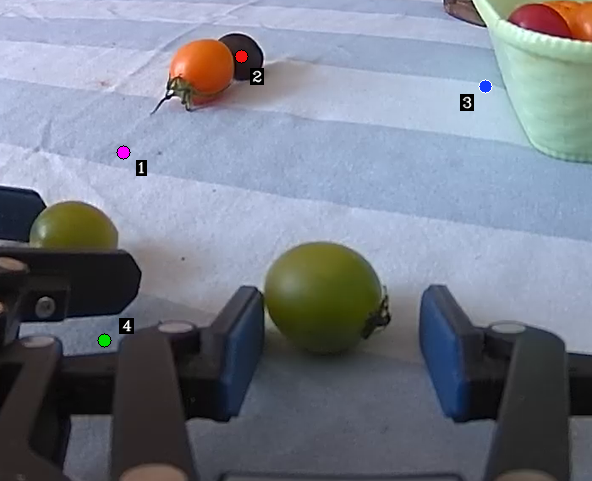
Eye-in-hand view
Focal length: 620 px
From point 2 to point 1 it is 8.5 centimetres.
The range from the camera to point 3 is 29.8 centimetres.
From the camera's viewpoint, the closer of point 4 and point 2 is point 4.
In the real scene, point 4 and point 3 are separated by 22.0 centimetres, point to point.
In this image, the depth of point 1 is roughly 26.2 centimetres.
